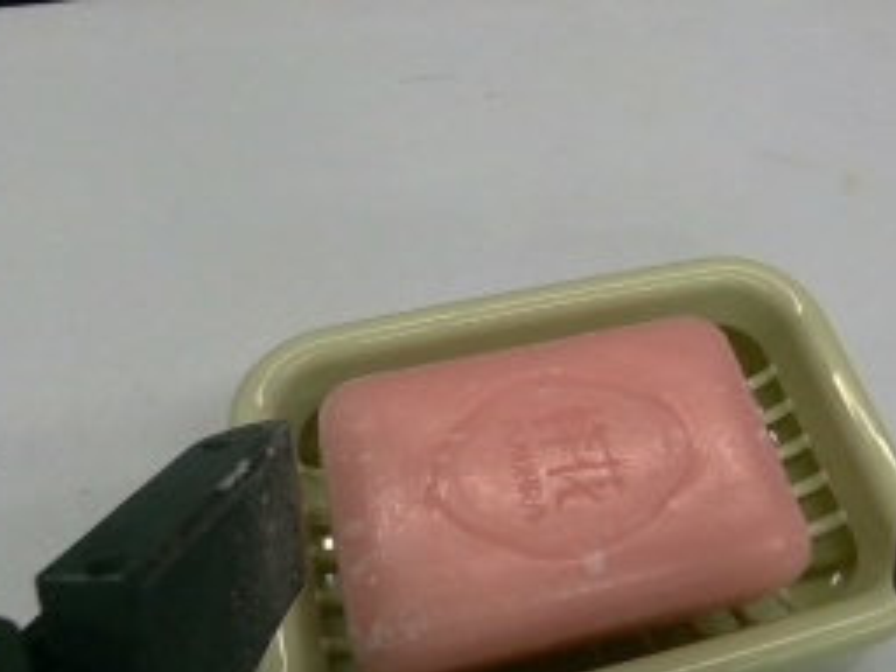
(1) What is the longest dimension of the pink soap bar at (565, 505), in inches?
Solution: 2.9 in
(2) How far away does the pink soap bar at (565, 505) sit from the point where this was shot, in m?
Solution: 0.123 m
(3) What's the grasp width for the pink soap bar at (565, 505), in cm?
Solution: 5.0 cm
